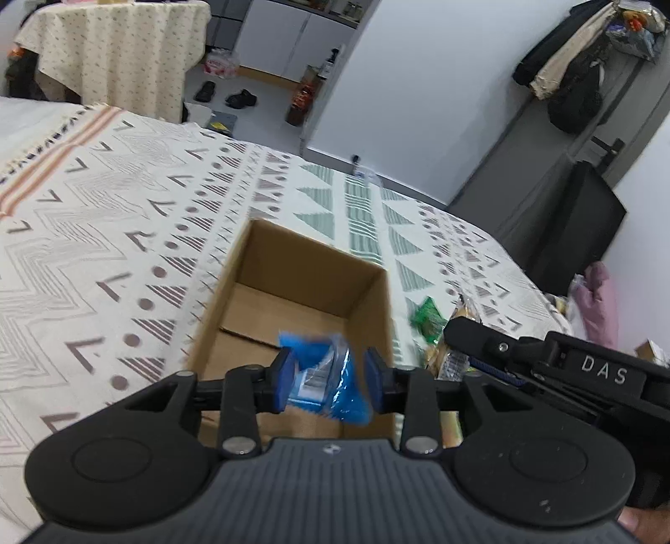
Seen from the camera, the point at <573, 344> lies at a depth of 93 millimeters.
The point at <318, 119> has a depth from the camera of 1441 millimeters.
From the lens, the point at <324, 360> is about 144 millimeters away.
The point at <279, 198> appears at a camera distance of 512 millimeters.
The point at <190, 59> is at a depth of 679 millimeters.
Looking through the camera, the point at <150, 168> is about 436 millimeters away.
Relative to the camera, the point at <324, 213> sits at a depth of 538 millimeters.
